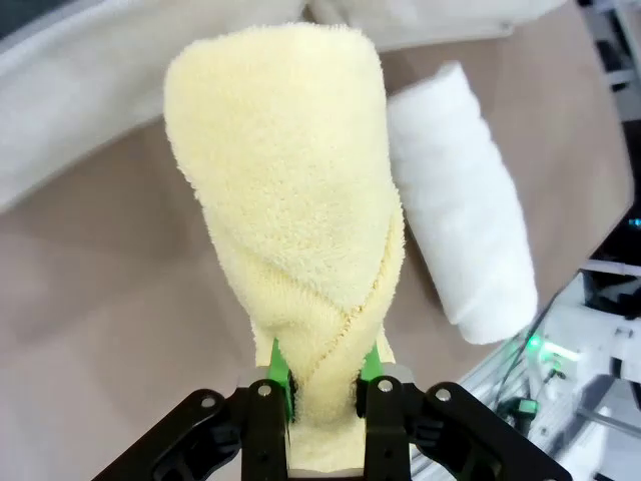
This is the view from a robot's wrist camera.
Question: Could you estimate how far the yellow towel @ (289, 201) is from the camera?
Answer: Approximately 0.100 meters.

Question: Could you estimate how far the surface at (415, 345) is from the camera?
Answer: Approximately 0.317 meters.

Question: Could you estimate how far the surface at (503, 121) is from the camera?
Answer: Approximately 0.347 meters.

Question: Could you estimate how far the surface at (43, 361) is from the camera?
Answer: Approximately 0.206 meters.

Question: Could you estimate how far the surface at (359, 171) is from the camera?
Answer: Approximately 0.102 meters.

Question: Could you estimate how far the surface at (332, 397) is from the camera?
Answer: Approximately 0.119 meters.

